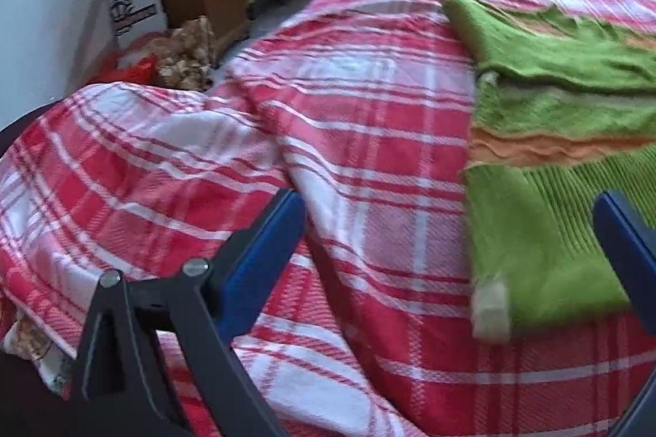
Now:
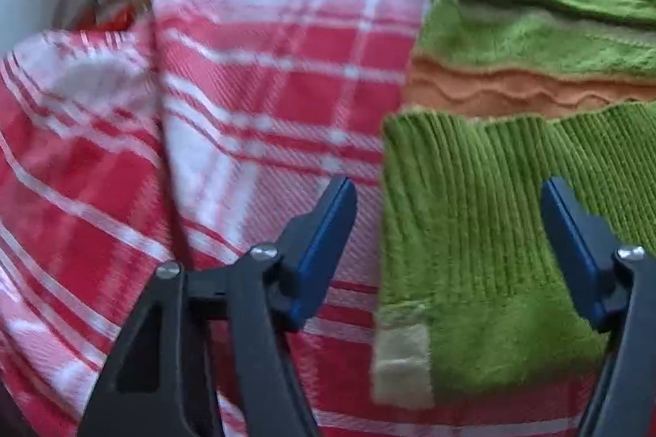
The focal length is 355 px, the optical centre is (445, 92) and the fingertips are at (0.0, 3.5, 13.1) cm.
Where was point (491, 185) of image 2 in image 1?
[532, 207]
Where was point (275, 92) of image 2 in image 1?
[372, 152]
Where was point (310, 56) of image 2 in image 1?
[392, 125]
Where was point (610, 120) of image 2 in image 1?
[606, 165]
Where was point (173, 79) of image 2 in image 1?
[292, 140]
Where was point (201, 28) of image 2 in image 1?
[296, 100]
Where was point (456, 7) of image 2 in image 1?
[495, 90]
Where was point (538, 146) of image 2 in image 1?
[559, 183]
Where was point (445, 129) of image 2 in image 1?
[499, 175]
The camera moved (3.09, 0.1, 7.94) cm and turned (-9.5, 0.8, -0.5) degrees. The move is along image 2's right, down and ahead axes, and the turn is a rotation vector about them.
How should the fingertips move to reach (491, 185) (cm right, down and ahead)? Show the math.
In image 1: (532, 207)
Lens distortion: too large to triangulate
Depth ≈ 13.0 cm
Right of the camera = (x - centre x) × depth / focal length = (491 - 445) × 13.0 / 355 = 1.7 cm
Down from the camera = (y - centre y) × depth / focal length = (185 - 92) × 13.0 / 355 = 3.4 cm
Offset = (right, down, depth) - fingertips = (1.7, 3.4, 13.0) - (0.0, 3.5, 13.1) = (1.7, -0.1, -0.1) cm
Between the fingers? yes
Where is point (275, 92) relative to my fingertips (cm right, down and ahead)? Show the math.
In image 1: (372, 152)
Lens distortion: too large to triangulate
Depth ≈ 16.1 cm
Right of the camera ≈ -8.4 cm
Down from the camera ≈ 0.0 cm
Offset = (right, down, depth) - fingertips = (-8.4, 0.0, 16.1) - (0.0, 3.5, 13.1) = (-8.4, -3.5, 3.0) cm
Between the fingers? no
